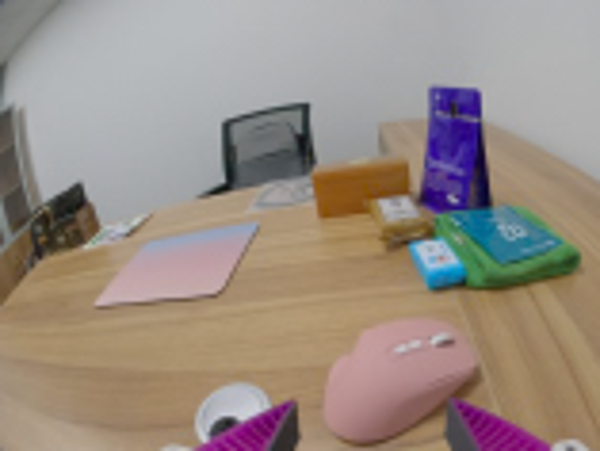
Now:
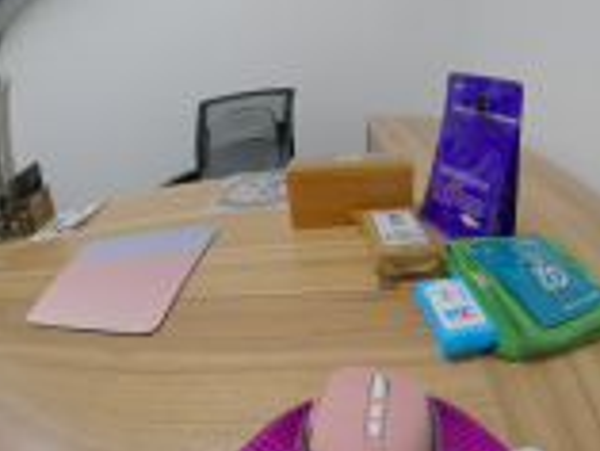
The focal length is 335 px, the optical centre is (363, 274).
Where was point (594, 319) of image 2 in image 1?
[548, 258]
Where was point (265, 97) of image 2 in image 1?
[284, 112]
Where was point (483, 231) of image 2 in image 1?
[463, 206]
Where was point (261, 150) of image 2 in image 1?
[285, 161]
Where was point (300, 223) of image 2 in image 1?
[325, 214]
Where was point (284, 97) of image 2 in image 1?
[301, 111]
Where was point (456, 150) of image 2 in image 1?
[440, 147]
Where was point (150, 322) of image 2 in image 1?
[216, 287]
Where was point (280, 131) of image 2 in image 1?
[301, 143]
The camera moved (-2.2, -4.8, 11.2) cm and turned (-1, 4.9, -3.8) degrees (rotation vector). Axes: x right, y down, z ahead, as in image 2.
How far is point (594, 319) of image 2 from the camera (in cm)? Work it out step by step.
Match in image 1: (548, 258)
Lens distortion: too large to triangulate
Depth ~ 22.9 cm
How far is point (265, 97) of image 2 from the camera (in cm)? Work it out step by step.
Match in image 1: (284, 112)
Lens distortion: too large to triangulate
Depth ~ 118.4 cm
